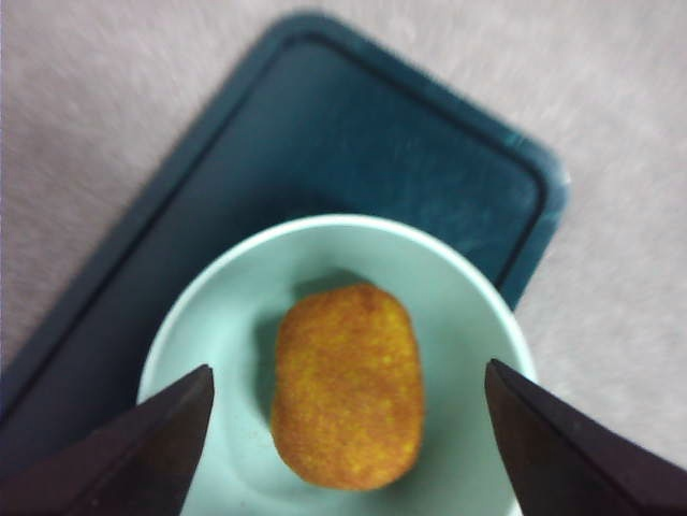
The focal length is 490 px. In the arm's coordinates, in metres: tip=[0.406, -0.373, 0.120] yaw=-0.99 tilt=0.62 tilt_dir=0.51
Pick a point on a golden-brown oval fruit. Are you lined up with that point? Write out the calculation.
Golden-brown oval fruit: pixel (347, 386)
Going straight down, the gripper lands at: (348, 378)
Error right in the picture ≈ -0.001 m
Error up in the picture ≈ -0.003 m
Picture right, in the arm's axes = (cos(yaw), sin(yaw)) = (cos(-0.99), sin(-0.99)) = (0.549, -0.836)
Picture up, in the arm's axes = (-sin(yaw), cos(yaw)) = (0.836, 0.549)
Move = error right · picture right + error up · picture up = -0.001 · (0.549, -0.836) + (-0.003) · (0.836, 0.549) = (-0.003, -0.001) m
New position = tip + move = (0.406, -0.373) + (-0.003, -0.001) = (0.403, -0.374) m
Length of the move = √((-0.003)² + (-0.001)²) = 0.003 m
Lined up (within 0.02 m)? 0.003 < 0.02, so yes
